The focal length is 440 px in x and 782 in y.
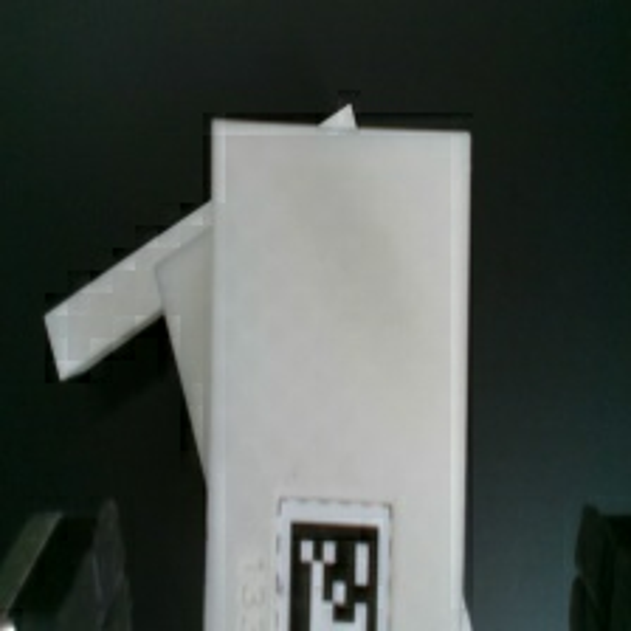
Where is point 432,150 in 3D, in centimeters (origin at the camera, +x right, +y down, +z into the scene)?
(2.4, -1.9, 9.6)

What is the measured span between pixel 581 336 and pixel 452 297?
232 mm

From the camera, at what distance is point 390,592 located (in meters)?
0.10

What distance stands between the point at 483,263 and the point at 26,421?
0.27 metres

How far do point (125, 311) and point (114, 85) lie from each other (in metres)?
0.08

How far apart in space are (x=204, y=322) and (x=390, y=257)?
0.06 m

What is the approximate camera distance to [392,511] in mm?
98

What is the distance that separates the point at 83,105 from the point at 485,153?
0.24 metres

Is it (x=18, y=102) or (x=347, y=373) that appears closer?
(x=347, y=373)

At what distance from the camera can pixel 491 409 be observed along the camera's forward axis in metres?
0.28

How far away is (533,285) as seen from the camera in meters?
0.28

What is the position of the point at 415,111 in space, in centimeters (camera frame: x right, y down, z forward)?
(5.8, -6.9, 27.3)

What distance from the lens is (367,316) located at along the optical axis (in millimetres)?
97

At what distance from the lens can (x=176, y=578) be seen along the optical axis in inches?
10.22

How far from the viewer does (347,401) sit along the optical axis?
97 mm

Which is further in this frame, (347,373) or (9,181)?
(9,181)

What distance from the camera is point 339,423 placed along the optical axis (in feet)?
0.32

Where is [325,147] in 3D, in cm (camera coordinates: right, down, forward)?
(0.1, -2.0, 9.6)

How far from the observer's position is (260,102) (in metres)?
0.26

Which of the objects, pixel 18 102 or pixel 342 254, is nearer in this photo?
pixel 342 254
